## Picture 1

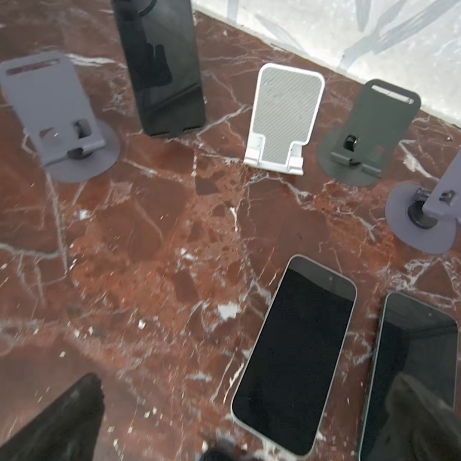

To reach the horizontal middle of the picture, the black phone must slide left.
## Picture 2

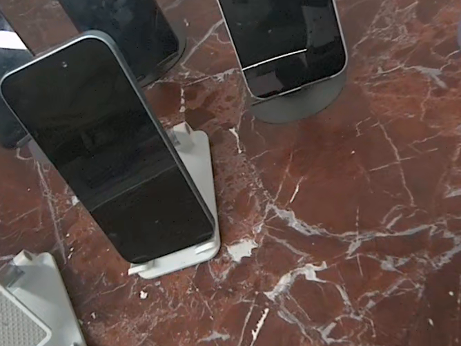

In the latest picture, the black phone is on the left.
